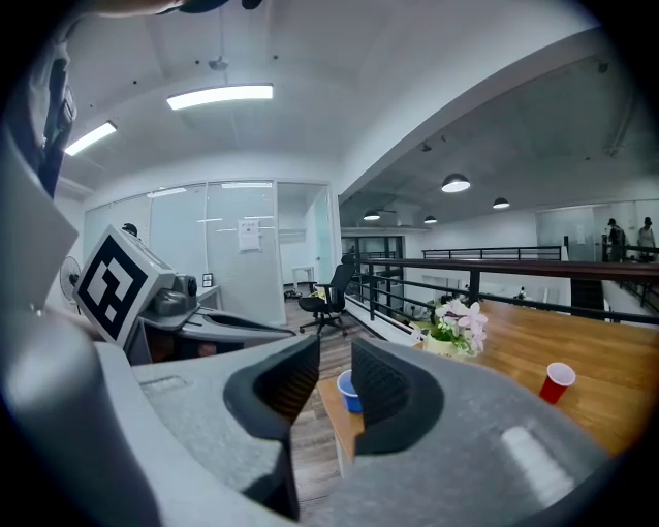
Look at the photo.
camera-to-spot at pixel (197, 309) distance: 0.5 ft
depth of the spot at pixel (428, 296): 21.5 ft
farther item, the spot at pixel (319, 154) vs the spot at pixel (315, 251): the spot at pixel (315, 251)
